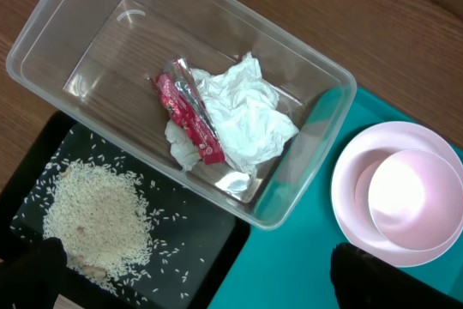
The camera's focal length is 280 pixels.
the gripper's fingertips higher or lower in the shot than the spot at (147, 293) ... Higher.
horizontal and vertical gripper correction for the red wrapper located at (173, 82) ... Left 31 mm; up 6 mm.
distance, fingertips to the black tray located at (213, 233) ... 276 mm.
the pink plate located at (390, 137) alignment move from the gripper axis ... Right 257 mm; down 70 mm.
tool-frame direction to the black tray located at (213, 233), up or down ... Down.
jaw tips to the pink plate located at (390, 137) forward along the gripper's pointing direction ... 275 mm.
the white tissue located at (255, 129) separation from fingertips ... 270 mm.
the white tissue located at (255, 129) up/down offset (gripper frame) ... Down 52 mm.
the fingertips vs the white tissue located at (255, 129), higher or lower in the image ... Lower.
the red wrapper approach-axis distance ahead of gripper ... 256 mm.
